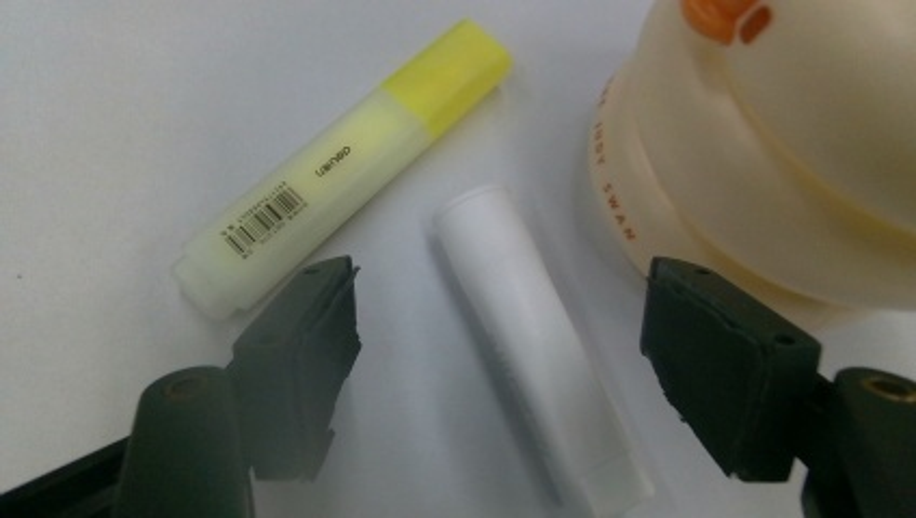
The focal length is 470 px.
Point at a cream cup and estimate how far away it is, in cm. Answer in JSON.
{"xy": [780, 141], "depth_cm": 8.4}
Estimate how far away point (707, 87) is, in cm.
9.4
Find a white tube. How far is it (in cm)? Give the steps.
Position in the image: (530, 357)
Edges: (506, 371), (578, 336)
Apparent span = sqrt((578 - 506)^2 + (371 - 336)^2) = 80 px
Real span: about 2.1 cm
Depth = focal length * real span / apparent span = 470 * 2.1 / 80 = 12.3 cm
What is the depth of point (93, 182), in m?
0.15
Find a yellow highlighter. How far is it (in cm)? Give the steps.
Position in the image: (348, 175)
Edges: (192, 298), (491, 37)
Apparent span = sqrt((491 - 192)^2 + (298 - 37)^2) = 397 px
Real span: about 12.0 cm
Depth = focal length * real span / apparent span = 470 * 12.0 / 397 = 14.2 cm
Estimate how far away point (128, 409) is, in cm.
12.7
